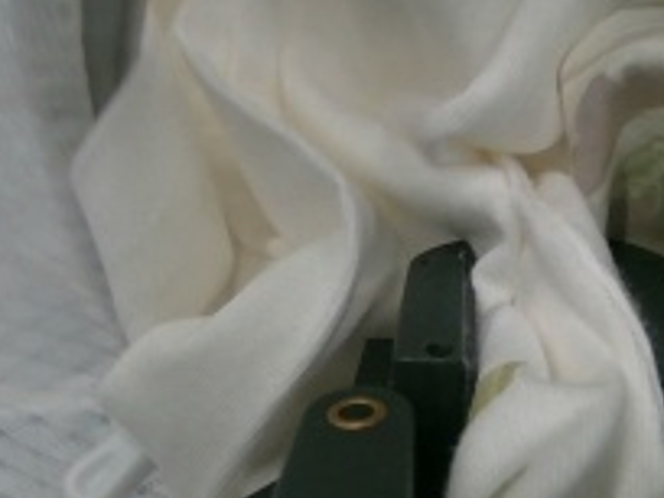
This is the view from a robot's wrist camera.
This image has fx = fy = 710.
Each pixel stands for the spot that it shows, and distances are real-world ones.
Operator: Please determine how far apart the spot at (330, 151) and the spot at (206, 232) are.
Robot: It comes to 1.6 in.
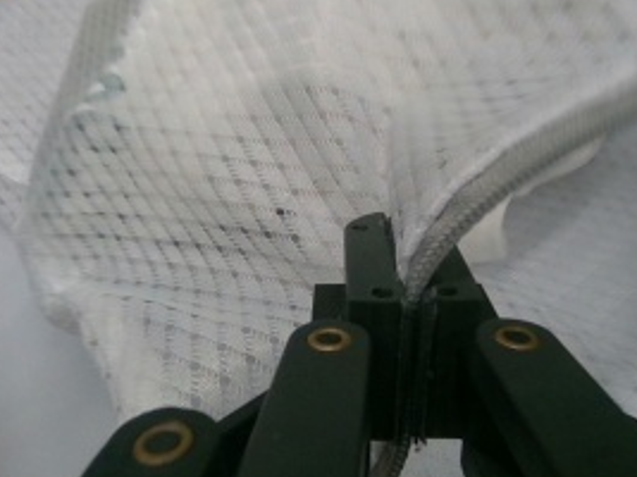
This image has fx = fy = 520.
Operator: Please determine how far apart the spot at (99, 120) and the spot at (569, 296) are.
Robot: It comes to 6.2 in.
